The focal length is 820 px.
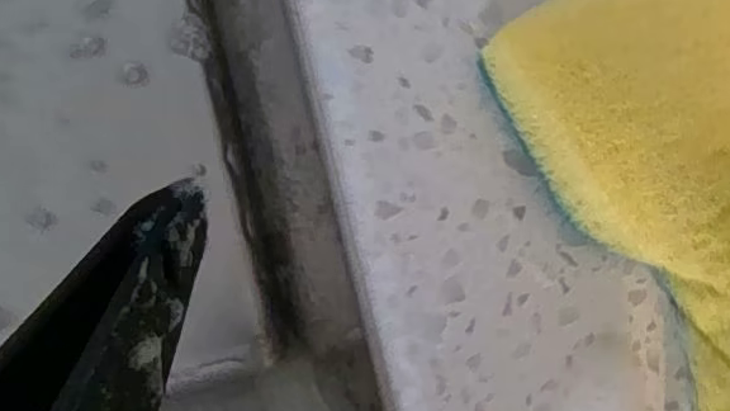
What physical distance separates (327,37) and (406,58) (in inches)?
0.54

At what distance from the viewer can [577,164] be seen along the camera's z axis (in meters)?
0.127

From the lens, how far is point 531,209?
5.47 inches

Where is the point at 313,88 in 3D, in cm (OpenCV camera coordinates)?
(-0.8, -2.0, 14.1)

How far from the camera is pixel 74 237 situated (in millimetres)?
327

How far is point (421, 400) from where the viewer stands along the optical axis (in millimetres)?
134

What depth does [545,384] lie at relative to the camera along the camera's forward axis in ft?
0.447

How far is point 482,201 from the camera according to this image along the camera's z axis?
0.455 feet

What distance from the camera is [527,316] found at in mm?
137

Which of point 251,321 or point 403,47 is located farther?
point 251,321

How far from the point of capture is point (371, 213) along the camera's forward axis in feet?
0.448

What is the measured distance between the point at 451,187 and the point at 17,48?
253 millimetres

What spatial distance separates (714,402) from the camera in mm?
129

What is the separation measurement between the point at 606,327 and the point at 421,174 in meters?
0.042

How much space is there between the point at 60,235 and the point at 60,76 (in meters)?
0.062

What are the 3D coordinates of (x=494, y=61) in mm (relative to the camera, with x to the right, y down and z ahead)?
(23, -24, 139)

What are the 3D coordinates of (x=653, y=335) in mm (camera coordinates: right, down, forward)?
(51, 23, 139)

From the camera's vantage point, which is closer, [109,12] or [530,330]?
[530,330]

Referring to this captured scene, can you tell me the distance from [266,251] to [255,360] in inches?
1.71

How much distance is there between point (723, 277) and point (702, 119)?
0.085ft

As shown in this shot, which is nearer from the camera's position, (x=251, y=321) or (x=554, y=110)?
(x=554, y=110)
